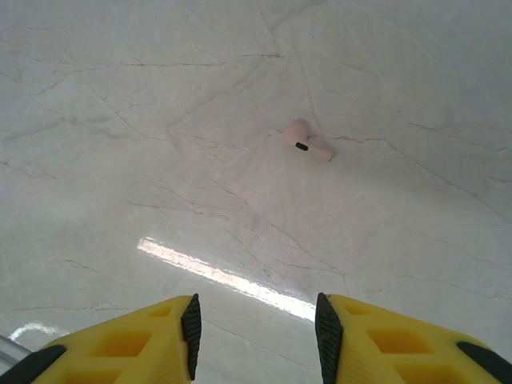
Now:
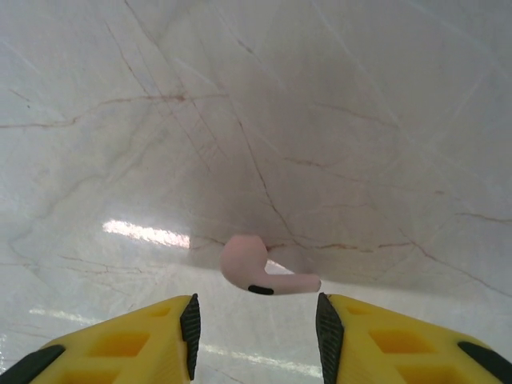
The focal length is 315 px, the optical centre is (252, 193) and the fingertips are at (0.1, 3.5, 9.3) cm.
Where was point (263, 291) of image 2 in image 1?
[303, 147]
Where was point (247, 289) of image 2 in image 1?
[295, 145]
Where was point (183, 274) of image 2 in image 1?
[258, 149]
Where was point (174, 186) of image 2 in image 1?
[265, 100]
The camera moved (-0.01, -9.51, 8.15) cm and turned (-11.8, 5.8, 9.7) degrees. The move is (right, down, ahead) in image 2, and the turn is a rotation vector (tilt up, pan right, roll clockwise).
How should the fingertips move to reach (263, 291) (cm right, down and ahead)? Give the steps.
In image 1: (303, 147)
Lens distortion: small
With the camera's turn undone = (303, 147) rotated by (11.8, -5.8, -9.7) degrees = (258, 73)
Disparity in y = 73 − 291 = -218 px
Pixels from centre = 73 − 193 = -120 px
Depth = (focal length × move down − pixels from centre × move ahead) ÷ disparity = (315 × (-9.51) − (-120) × 8.15) ÷ (-218) = (-2995.65 − (-978)) ÷ (-218) = -2017.65 ÷ (-218) = 9.3 cm
Right of the camera = (x − centre x) × depth ÷ focal length = (263 − 252) × 9.3 ÷ 315 = 0.3 cm
Down from the camera = (y − centre y) × depth ÷ focal length = (291 − 193) × 9.3 ÷ 315 = 2.9 cm
From the fingertips = (right, down, depth) − fingertips = (0.3, 2.9, 9.3) − (0.1, 3.5, 9.3) = (0.2, -0.6, 0.0) cm
Between the fingers? yes
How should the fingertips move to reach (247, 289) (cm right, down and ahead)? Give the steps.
In image 1: (295, 145)
Lens distortion: small
With the camera's turn undone = (295, 145) rotated by (11.8, -5.8, -9.7) degrees = (250, 72)
Disparity in y = 72 − 289 = -217 px
Pixels from centre = 72 − 193 = -121 px
Depth = (focal length × move down − pixels from centre × move ahead) ÷ disparity = (315 × (-9.51) − (-121) × 8.15) ÷ (-217) = (-2995.65 − (-986.15)) ÷ (-217) = -2009.5 ÷ (-217) = 9.3 cm
Right of the camera = (x − centre x) × depth ÷ focal length = (247 − 252) × 9.3 ÷ 315 = -0.1 cm
Down from the camera = (y − centre y) × depth ÷ focal length = (289 − 193) × 9.3 ÷ 315 = 2.8 cm
From the fingertips = (right, down, depth) − fingertips = (-0.1, 2.8, 9.3) − (0.1, 3.5, 9.3) = (-0.2, -0.7, 0.0) cm
Between the fingers? yes
